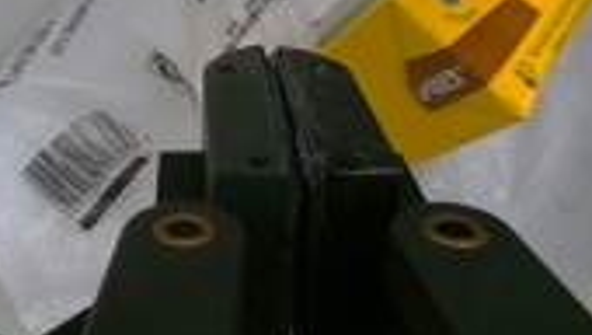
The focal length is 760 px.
Query: For this photo, is the yellow carton near 475,12 or the spot at pixel 238,85 closer to the camera? Format: JSON
Result: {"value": "spot at pixel 238,85"}
Query: Is the spot at pixel 283,113 in excess of 2 in from the lens? Format: JSON
Result: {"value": true}
Query: Could you figure out which of the spot at pixel 562,33 and the spot at pixel 33,1 is farther away? Format: JSON
Result: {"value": "spot at pixel 33,1"}
Query: For this image, determine the depth of the spot at pixel 294,68. I need it in inches. Format: JSON
Result: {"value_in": 4.3}
Query: What's the distance from my viewpoint to the spot at pixel 210,211? I need it in inches. Format: JSON
Result: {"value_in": 3.1}
Query: Let me know the depth of the spot at pixel 492,19. I need it in inches. Format: JSON
Result: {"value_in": 6.9}
